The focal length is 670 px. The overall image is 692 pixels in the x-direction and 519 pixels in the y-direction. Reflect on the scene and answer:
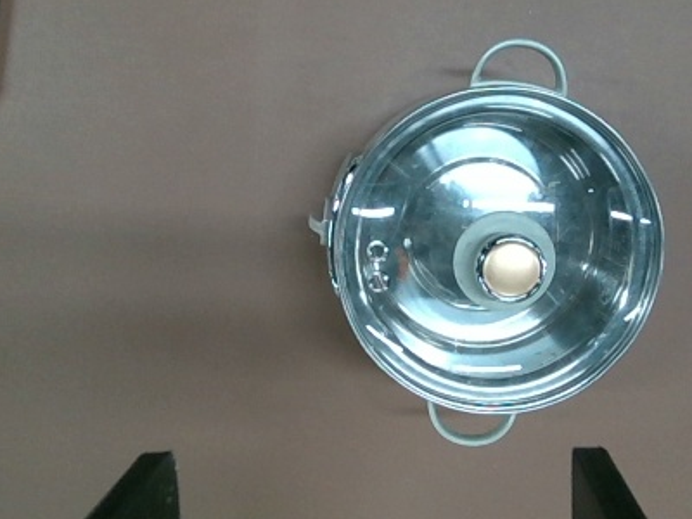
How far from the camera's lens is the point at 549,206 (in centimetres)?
56.5

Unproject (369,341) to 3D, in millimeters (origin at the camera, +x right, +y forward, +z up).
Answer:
(18, 492, -59)

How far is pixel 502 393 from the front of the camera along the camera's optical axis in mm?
511

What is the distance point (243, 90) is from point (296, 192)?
0.336ft

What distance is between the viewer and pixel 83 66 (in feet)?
1.994

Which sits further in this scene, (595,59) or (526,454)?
(526,454)

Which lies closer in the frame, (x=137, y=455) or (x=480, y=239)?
(x=480, y=239)

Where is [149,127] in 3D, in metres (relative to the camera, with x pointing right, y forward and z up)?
(-0.174, 0.613, 0.119)

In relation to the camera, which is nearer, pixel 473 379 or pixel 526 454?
pixel 473 379

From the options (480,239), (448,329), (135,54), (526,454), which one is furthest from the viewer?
(526,454)

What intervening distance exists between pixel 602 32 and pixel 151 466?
22.06 inches

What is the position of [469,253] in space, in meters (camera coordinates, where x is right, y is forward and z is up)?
(0.084, 0.450, 0.004)

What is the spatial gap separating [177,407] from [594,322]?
39.0cm

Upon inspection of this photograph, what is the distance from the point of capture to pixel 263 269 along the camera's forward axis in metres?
0.630

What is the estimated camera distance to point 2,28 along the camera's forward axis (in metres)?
0.607

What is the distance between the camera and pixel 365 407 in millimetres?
647

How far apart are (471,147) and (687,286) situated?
0.829 feet

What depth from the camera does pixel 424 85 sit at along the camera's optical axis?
1.937 ft

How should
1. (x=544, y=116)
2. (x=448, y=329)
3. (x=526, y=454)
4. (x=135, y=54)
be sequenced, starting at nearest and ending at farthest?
(x=544, y=116), (x=448, y=329), (x=135, y=54), (x=526, y=454)

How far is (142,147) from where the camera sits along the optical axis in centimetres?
61.7

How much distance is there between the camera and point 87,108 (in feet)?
2.014

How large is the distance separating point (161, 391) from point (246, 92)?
0.951 feet

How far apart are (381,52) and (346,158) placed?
9.9 centimetres
